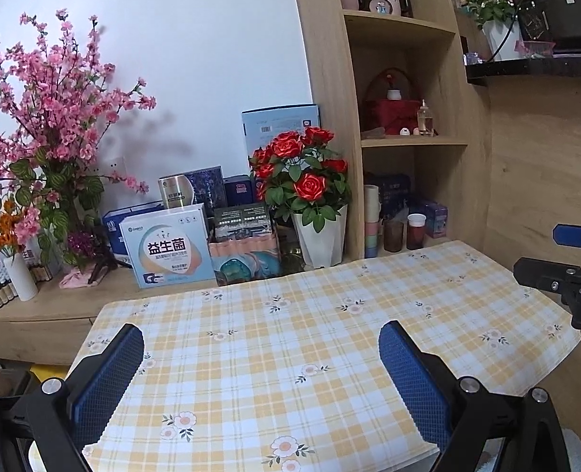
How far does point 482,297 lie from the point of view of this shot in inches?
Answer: approximately 24.5 inches
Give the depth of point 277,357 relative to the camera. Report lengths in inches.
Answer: approximately 21.2 inches
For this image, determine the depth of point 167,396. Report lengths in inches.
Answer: approximately 17.5 inches
